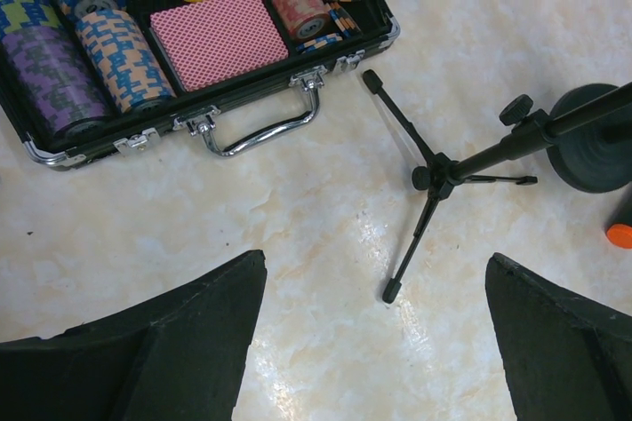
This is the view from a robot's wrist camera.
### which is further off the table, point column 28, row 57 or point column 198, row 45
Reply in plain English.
Point column 28, row 57 is higher.

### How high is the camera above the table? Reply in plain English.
The camera is at 33.1 cm.

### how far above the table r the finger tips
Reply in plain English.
I'd estimate 19.0 cm.

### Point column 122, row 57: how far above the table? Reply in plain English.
It's 4.8 cm up.

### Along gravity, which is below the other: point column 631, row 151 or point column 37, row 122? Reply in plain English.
It's point column 37, row 122.

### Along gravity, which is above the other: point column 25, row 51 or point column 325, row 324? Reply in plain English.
Point column 25, row 51 is higher.

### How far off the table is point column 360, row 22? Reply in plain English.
Its height is 2.7 cm.

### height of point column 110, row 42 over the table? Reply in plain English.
Its height is 4.8 cm.

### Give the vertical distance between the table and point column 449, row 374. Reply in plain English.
Its height is 0.0 cm.

